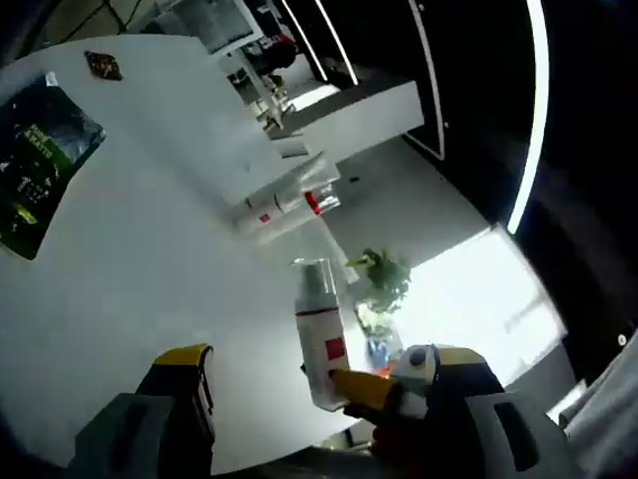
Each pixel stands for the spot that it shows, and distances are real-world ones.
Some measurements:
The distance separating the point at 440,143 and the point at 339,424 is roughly 3.61 m.
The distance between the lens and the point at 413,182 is 3.15 m.
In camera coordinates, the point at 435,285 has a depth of 2.42 m.
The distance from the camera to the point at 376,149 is 3.66 m.
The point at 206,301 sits 0.22 m from the camera.
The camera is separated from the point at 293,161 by 2.92 m.
